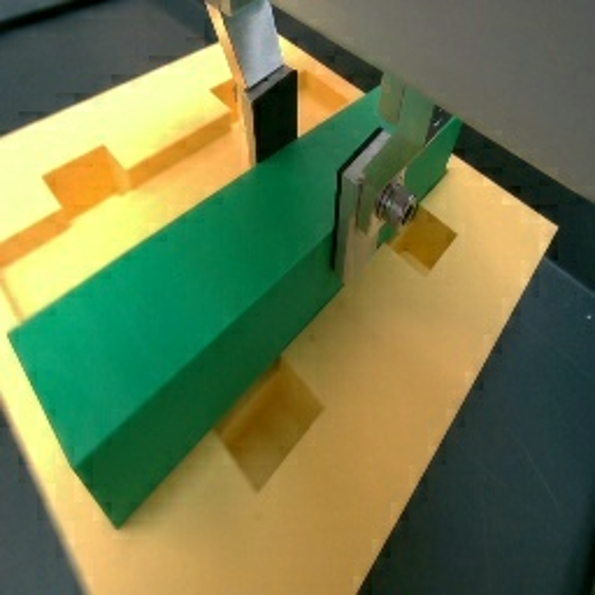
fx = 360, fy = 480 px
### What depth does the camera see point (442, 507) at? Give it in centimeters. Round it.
~17 cm

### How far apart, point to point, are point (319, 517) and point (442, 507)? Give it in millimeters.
~88 mm

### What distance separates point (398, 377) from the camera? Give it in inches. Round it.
~5 in

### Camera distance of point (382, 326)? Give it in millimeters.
~148 mm

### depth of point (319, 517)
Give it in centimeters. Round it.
~11 cm

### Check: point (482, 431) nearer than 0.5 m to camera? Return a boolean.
True

